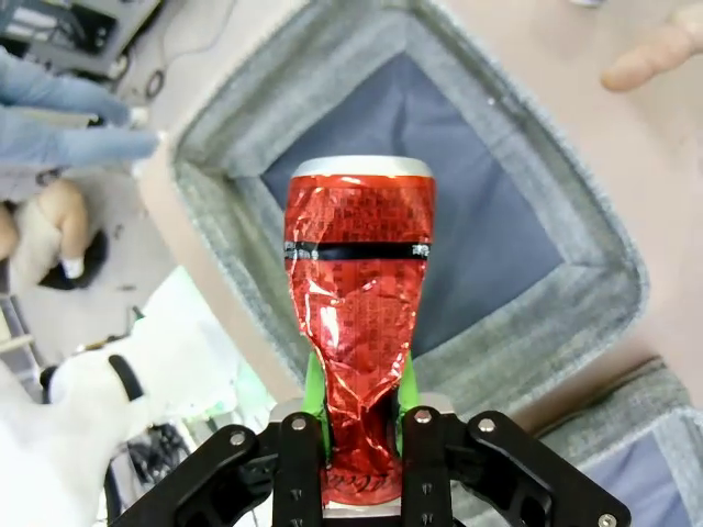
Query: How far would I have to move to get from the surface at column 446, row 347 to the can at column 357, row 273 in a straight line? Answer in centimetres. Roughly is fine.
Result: approx. 21 centimetres
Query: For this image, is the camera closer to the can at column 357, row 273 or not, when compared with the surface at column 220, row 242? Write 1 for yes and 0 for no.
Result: 1
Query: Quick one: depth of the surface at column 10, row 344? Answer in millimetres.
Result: approx. 1943 millimetres
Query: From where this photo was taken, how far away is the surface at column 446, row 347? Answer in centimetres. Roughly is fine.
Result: approx. 30 centimetres
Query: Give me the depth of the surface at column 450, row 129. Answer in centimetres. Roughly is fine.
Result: approx. 28 centimetres
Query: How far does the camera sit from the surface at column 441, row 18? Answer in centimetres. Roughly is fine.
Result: approx. 21 centimetres
